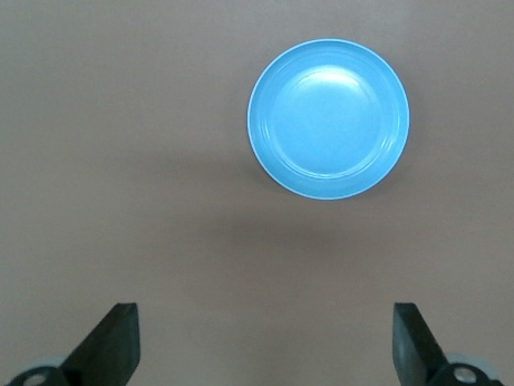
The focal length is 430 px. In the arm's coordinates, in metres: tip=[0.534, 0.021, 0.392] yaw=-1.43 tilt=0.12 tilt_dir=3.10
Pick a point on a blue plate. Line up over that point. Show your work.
Blue plate: at (329, 109)
Going straight down, the gripper lands at: (292, 136)
Offset right in the picture ≈ 0.046 m
Offset up in the picture ≈ 0.032 m
Picture right, in the arm's axes = (cos(yaw), sin(yaw)) = (cos(-1.43), sin(-1.43)) = (0.140, -0.990)
Picture up, in the arm's axes = (-sin(yaw), cos(yaw)) = (0.990, 0.140)
Move = offset right × picture right + offset up × picture up = 0.046 × (0.140, -0.990) + 0.032 × (0.990, 0.140) = (0.038, -0.041) m
Goal = tip + move = (0.534, 0.021) + (0.038, -0.041) = (0.572, -0.020) m
Distance to move = √(0.038² + (-0.041)²) = 0.056 m
Lined up before moving (within 0.02 m)? 0.056 ≥ 0.02, so no
